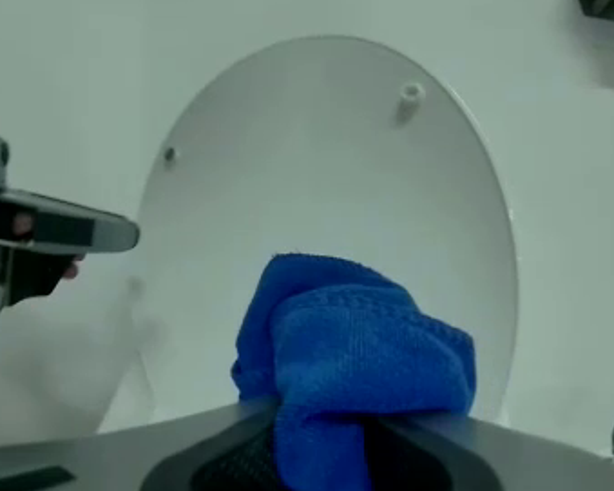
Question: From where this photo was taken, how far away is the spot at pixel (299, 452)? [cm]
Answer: About 7.0 cm.

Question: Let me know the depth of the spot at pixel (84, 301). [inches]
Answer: About 19.0 in.

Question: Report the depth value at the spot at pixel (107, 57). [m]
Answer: About 0.574 m.

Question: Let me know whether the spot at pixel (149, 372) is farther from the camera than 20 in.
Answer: No.

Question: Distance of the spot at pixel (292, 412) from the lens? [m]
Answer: About 0.074 m.

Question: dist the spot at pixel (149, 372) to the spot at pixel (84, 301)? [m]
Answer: About 0.341 m.

